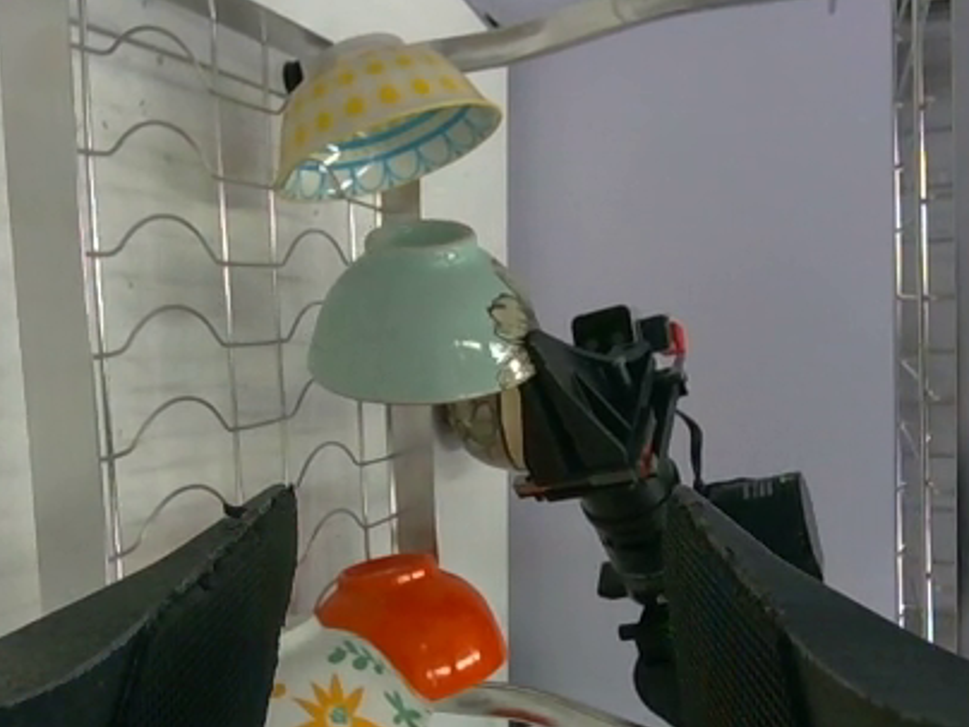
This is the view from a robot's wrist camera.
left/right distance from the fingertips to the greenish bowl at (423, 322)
Something like 33 mm to the left.
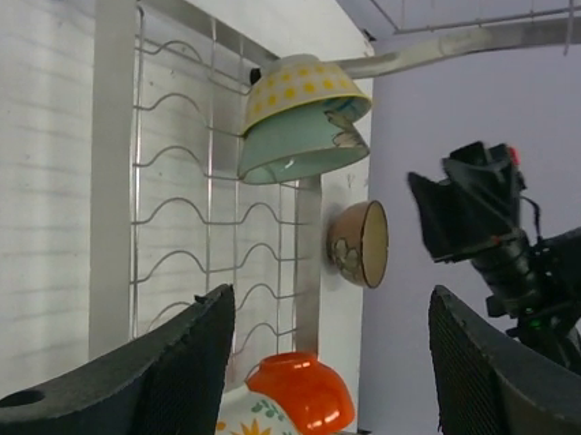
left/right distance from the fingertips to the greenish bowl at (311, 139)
Something like 27 mm to the left.
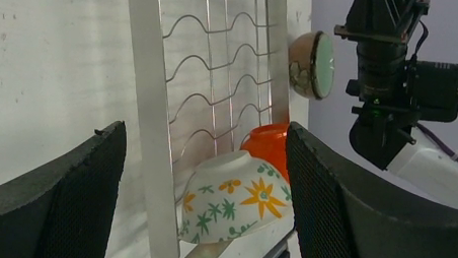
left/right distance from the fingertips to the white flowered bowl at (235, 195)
Something like 18 mm to the right.
